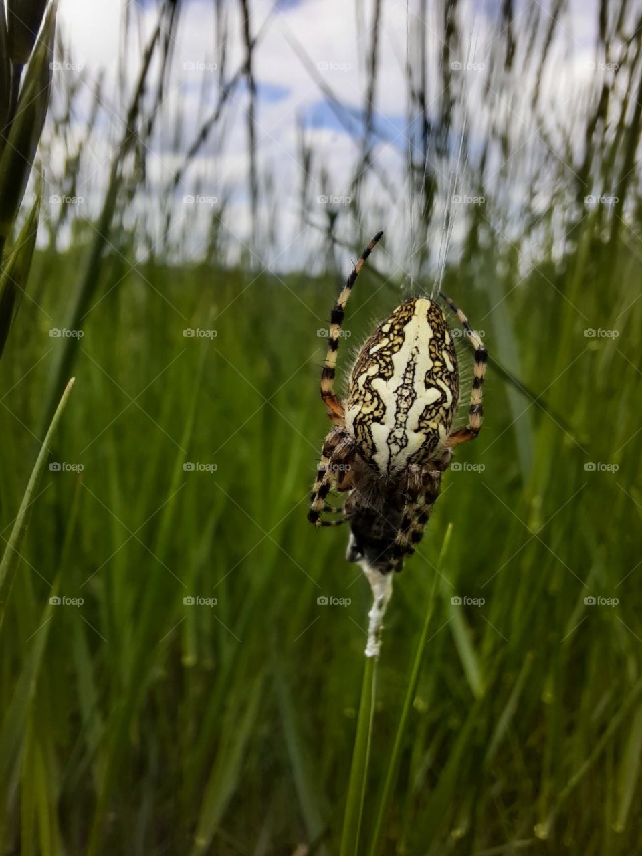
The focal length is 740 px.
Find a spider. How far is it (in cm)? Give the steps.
Pixel: (392, 427)
Edge pixels: (369, 566), (382, 232)
Size in pixels = √((382 − 369)² + (566 − 232)²) = 334 px
True size ≈ 2.5 cm
Distance from the camera = focal length × true size ÷ size in pixels = 740 × 2.5 ÷ 334 = 5.5 cm
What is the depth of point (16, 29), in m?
0.04
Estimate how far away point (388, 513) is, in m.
0.06
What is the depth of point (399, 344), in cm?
5.3
